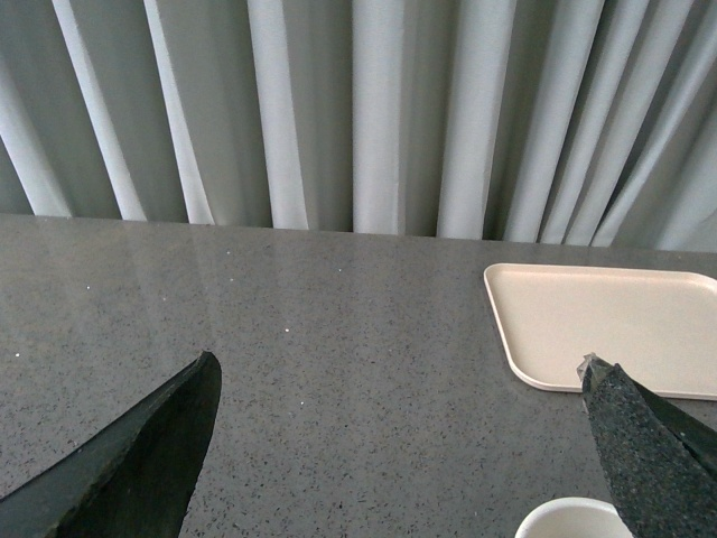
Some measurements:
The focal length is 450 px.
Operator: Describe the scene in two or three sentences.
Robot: A dark, speckled tabletop stands in front of a pleated grey curtain. A shallow, pale beige tray with rounded corners is on the right, and part of a round white object shows at the bottom edge. Two dark gripper fingers reach in from the lower left and lower right.
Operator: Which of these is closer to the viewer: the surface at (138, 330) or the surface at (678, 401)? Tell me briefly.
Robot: That's the surface at (678, 401).
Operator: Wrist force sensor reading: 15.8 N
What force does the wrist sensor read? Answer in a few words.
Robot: 15.8 N
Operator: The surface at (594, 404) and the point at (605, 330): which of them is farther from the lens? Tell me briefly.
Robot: My answer is the point at (605, 330).
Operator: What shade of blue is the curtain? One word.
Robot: Grey
